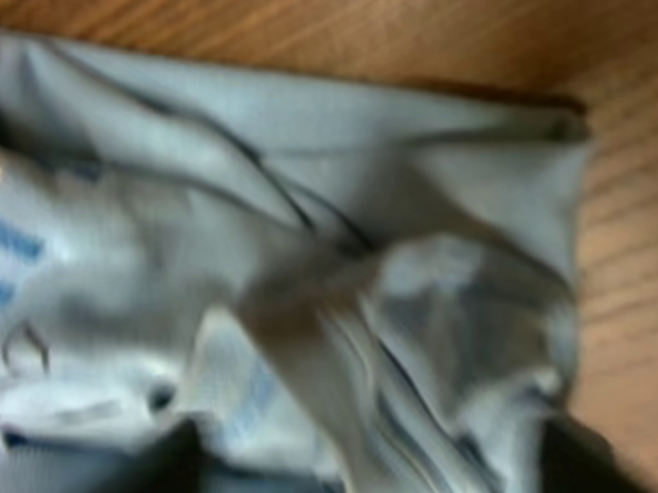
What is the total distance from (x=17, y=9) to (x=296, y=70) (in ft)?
0.29

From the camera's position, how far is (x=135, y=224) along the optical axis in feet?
0.50

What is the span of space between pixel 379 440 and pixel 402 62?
0.10 m

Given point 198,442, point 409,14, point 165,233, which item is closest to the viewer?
point 198,442

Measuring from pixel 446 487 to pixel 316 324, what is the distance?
5.7 centimetres

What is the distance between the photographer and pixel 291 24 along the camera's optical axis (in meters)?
0.14

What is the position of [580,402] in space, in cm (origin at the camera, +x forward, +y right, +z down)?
(17.2, 8.4, 5.2)

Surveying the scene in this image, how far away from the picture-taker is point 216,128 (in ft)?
0.51

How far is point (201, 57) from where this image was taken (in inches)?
6.08

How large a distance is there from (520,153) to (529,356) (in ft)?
0.18

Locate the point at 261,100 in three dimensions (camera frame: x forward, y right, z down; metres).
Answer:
(0.152, -0.018, -0.041)

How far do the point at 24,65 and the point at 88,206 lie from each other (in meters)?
0.05

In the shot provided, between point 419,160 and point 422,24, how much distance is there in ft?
0.11

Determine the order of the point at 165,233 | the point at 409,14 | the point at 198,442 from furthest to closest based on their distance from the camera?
the point at 165,233, the point at 409,14, the point at 198,442

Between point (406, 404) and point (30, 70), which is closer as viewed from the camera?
point (406, 404)

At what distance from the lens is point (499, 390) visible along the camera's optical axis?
139 millimetres

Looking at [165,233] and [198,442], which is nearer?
[198,442]

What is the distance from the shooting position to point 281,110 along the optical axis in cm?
15.1

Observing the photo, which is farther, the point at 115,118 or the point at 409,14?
the point at 115,118

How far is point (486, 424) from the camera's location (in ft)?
0.46

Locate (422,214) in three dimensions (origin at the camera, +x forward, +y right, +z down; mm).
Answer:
(147, 26, -9)

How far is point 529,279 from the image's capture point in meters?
0.14

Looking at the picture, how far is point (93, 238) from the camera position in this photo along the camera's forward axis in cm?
14.8
